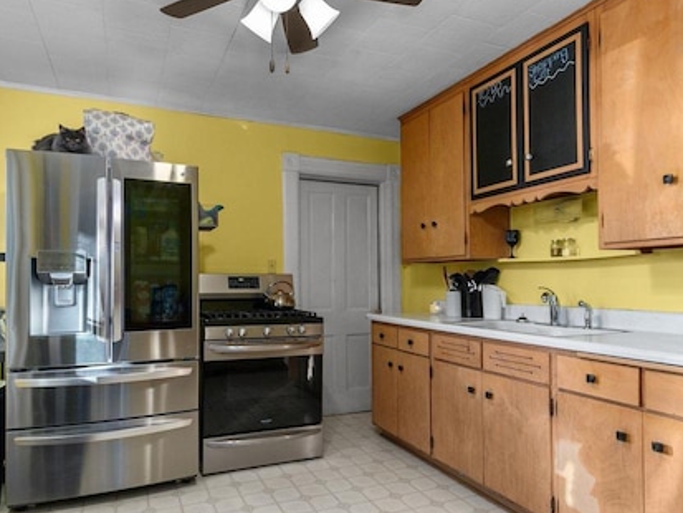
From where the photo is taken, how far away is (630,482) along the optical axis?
1833mm

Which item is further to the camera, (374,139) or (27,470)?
(374,139)

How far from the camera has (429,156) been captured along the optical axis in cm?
358

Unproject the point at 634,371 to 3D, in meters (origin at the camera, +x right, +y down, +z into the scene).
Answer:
(1.08, 0.43, 1.85)

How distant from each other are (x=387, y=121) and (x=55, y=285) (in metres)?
2.79

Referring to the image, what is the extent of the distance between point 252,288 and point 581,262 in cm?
217

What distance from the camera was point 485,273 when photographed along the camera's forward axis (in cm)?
340

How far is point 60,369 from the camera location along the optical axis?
2418mm

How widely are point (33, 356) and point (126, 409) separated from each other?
54 centimetres

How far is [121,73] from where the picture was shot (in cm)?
308

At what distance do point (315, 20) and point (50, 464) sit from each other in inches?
97.1

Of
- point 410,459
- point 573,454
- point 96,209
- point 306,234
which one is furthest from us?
point 306,234

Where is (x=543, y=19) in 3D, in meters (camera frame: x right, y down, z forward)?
(1.02, -1.20, 2.58)

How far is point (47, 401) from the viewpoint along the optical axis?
2370 millimetres

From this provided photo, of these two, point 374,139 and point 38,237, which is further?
point 374,139

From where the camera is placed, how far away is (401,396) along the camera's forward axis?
3.26 meters

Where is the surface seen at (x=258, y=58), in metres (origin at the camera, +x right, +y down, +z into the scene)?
(-0.50, -1.18, 2.93)

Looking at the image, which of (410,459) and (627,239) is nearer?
(627,239)

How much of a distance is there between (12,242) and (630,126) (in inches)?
117

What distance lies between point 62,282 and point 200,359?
2.88ft

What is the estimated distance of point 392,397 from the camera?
3353 millimetres

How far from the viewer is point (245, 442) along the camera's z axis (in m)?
2.89

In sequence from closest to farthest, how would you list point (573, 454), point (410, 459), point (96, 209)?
1. point (573, 454)
2. point (96, 209)
3. point (410, 459)
